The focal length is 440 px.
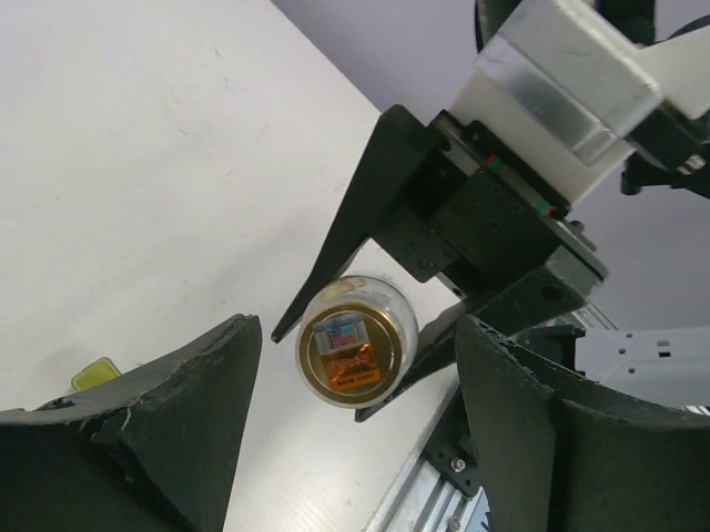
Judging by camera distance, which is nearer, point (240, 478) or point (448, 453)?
point (240, 478)

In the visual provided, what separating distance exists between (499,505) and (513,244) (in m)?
0.102

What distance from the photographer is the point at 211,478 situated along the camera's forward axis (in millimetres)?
100

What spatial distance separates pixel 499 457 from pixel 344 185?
1.593 feet

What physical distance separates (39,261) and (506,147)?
37.5 cm

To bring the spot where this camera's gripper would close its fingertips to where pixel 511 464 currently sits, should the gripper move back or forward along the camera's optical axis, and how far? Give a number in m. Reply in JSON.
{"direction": "back", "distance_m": 0.061}

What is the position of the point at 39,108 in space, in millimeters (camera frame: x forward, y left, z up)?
(415, 305, 157)

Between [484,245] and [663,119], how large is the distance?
0.084 m

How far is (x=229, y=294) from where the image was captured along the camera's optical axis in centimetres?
42.0

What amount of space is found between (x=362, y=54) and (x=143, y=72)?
32.9 centimetres

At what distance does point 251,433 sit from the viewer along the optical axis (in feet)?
1.221

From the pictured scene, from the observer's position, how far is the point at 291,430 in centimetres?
38.9

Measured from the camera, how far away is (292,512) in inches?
14.14

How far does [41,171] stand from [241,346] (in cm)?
38.4

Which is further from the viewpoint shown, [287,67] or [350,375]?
[287,67]

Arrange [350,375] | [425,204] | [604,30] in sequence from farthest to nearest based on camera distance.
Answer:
[425,204] → [350,375] → [604,30]

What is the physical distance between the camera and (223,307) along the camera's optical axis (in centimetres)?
41.1

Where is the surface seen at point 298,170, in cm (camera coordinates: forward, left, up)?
(53.2, 6.9, 12.3)

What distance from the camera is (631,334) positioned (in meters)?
0.365

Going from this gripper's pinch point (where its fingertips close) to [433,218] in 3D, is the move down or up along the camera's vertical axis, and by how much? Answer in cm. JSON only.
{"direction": "up", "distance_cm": 4.1}

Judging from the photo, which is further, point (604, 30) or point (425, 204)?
point (425, 204)

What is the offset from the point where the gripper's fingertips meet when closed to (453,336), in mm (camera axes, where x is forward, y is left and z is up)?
(35, -41, -10)

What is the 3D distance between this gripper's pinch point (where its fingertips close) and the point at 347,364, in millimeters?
15

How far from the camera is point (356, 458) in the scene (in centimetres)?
40.4

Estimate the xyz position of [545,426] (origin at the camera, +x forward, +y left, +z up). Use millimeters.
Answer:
(72, -32, -26)

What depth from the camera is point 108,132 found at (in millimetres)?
437

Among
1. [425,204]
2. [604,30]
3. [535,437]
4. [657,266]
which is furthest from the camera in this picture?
[657,266]
